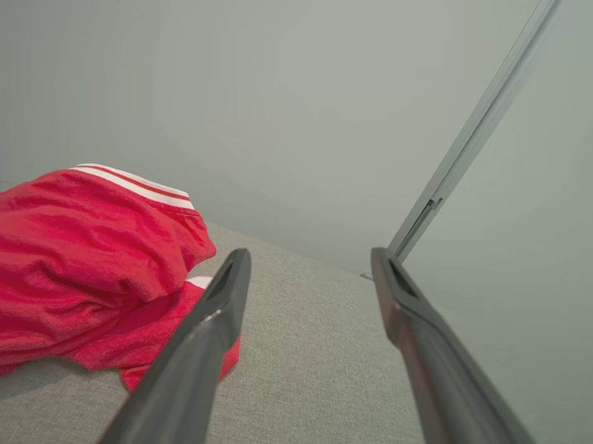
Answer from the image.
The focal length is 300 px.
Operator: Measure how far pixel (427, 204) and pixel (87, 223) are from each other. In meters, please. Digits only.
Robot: 0.693
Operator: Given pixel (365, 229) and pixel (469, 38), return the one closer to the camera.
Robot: pixel (469, 38)
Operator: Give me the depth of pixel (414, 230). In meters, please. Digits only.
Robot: 0.766
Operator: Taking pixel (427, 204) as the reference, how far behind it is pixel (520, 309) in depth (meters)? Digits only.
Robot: 0.127
